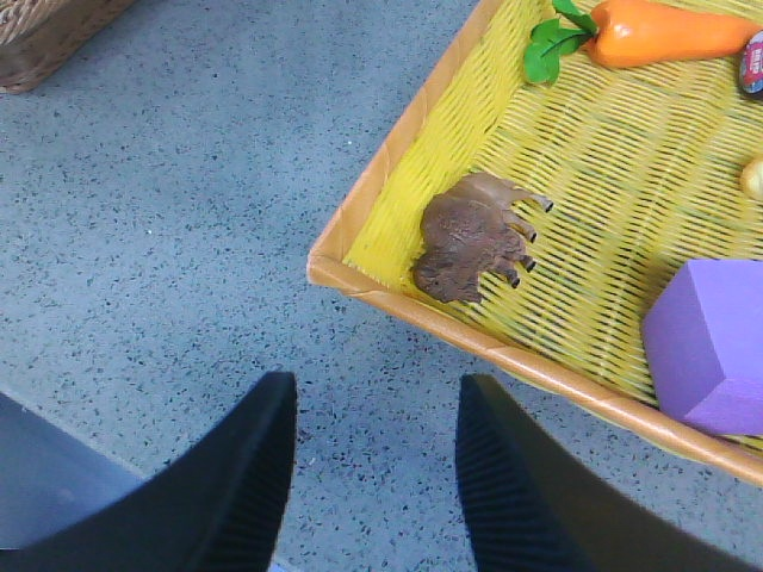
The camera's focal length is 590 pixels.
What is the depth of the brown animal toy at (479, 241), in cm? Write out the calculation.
Real size ≈ 5.8 cm
Edges: (421, 224), (531, 257)
Size in the image = √((531 - 421)² + (257 - 224)²) = 115 px
Depth = focal length × real size / size in the image = 590 × 5.8 / 115 = 29.8 cm
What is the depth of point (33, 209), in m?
0.335
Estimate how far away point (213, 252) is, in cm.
32.8
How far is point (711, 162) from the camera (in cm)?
37.0
